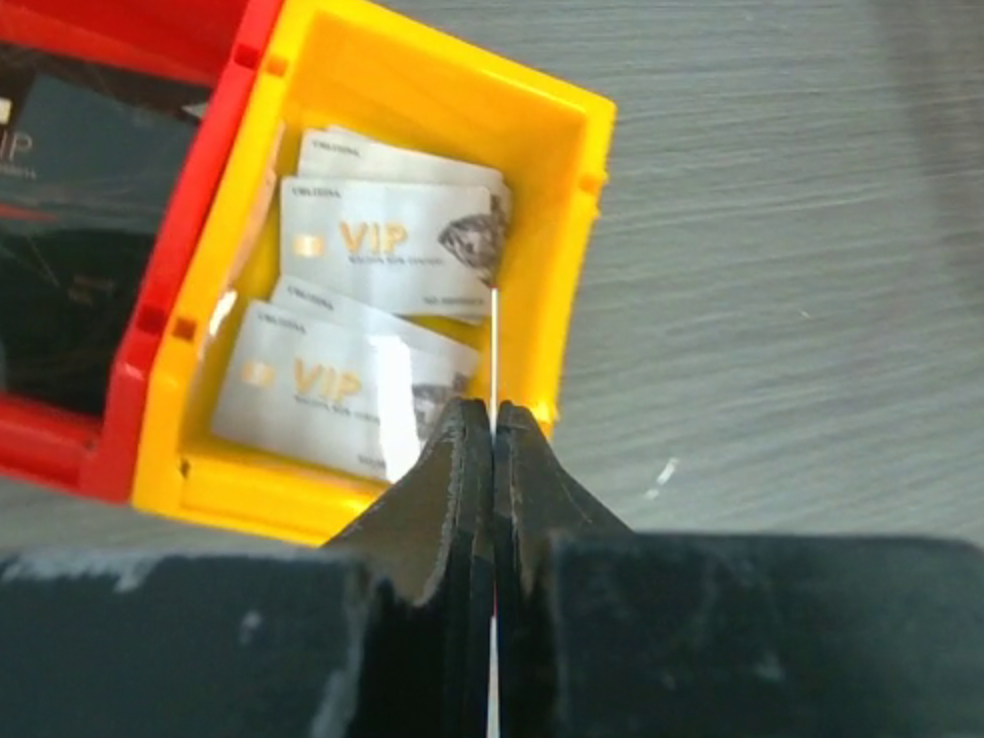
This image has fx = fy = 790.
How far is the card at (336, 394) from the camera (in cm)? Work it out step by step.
Real size ~ 5.2 cm
Endpoints: (319, 463), (353, 331)
Apparent size = sqrt((353 - 319)**2 + (463 - 331)**2) = 136 px
Distance = focal length * real size / apparent size = 790 * 5.2 / 136 = 30.2 cm
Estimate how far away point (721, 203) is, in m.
0.38
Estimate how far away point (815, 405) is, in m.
0.38
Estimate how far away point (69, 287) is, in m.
0.29
